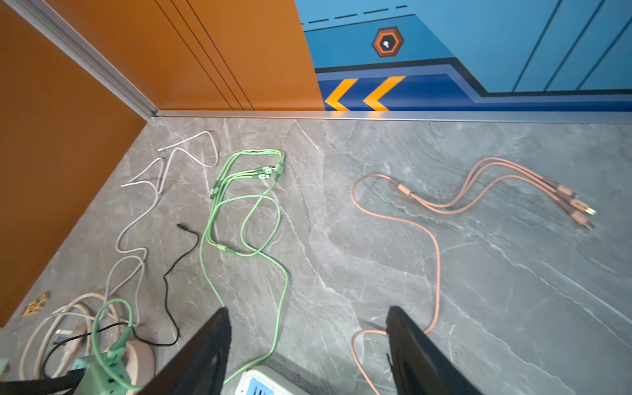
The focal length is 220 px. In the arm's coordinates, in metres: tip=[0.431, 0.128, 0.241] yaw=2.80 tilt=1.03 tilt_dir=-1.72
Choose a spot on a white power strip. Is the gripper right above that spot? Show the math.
White power strip: at (260, 381)
Going straight down, the gripper lands at: (362, 329)
Gap right in the picture ≈ -0.124 m
Gap up in the picture ≈ -0.051 m
Picture right, in the arm's axes = (cos(yaw), sin(yaw)) = (cos(2.80), sin(2.80)) = (-0.942, 0.335)
Picture up, in the arm's axes = (-sin(yaw), cos(yaw)) = (-0.335, -0.942)
Move = gap right × picture right + gap up × picture up = -0.124 × (-0.942, 0.335) + (-0.051) × (-0.335, -0.942) = (0.134, 0.007) m
Goal = tip + move = (0.431, 0.128) + (0.134, 0.007) = (0.565, 0.135) m
Distance to move = √(0.134² + 0.007²) = 0.134 m
Lined up (within 0.02 m)? 0.134 ≥ 0.02, so no
